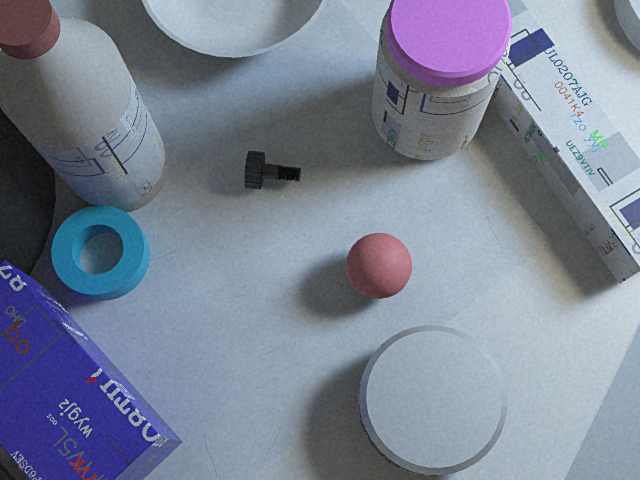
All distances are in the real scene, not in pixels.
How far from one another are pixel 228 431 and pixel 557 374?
0.204 meters

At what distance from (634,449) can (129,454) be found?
0.941 m

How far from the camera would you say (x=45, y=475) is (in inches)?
17.37

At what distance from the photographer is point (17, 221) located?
497 mm

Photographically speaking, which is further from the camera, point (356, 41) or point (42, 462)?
point (356, 41)

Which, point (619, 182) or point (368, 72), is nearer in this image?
point (619, 182)

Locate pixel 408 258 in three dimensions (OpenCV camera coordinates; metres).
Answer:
(0.053, 0.011, 0.514)

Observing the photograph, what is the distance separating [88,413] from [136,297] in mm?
106

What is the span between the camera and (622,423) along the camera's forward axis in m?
1.204

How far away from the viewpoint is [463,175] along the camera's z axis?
1.837ft

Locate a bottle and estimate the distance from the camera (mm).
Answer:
[79, 106], 420 mm

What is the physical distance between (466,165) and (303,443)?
0.678 feet

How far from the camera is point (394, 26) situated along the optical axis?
1.493 feet

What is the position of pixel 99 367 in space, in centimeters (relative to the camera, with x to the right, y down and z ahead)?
(-11.8, 6.8, 45.7)

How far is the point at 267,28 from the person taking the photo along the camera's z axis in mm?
586

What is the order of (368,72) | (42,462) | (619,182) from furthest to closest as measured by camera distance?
(368,72)
(619,182)
(42,462)

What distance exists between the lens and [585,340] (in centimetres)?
53.1

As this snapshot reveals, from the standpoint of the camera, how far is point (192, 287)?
0.541m
